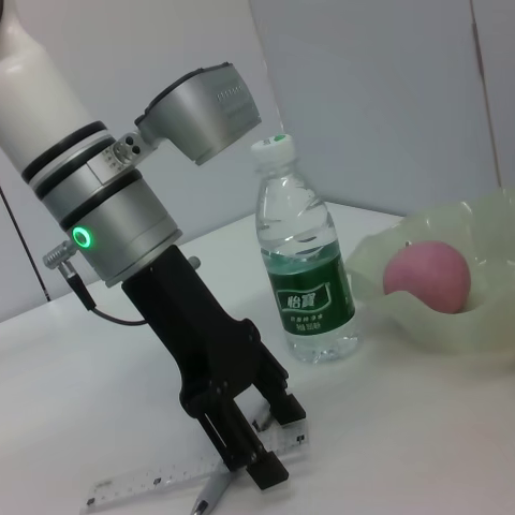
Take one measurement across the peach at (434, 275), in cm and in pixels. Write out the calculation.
True span ≈ 6.2 cm
Opposite edges: (391, 260), (469, 287)
Span in pixels = sqrt((469 - 391)^2 + (287 - 260)^2) = 83 px
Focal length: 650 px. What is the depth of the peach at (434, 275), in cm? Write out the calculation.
Depth = focal length * true span / span in pixels = 650 * 6.2 / 83 = 48.6 cm
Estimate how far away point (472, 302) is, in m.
0.533
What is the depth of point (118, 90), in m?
0.858
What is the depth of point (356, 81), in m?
0.758
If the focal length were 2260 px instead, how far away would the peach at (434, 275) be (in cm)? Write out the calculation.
Depth = focal length * true span / span in pixels = 2260 * 6.2 / 83 = 168.8 cm
